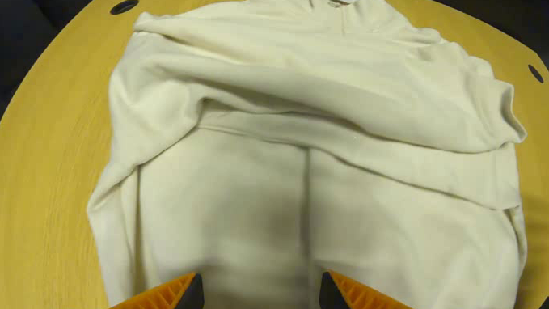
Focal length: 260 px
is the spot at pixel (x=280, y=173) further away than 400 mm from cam no
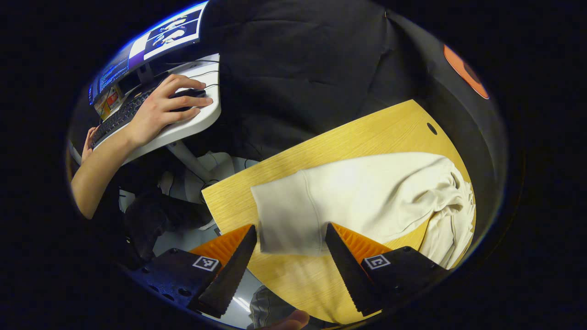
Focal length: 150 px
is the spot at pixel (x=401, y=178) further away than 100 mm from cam yes
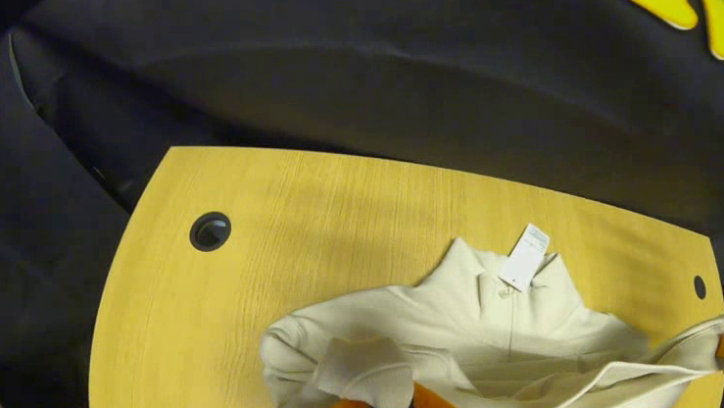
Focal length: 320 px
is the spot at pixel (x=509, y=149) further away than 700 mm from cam no
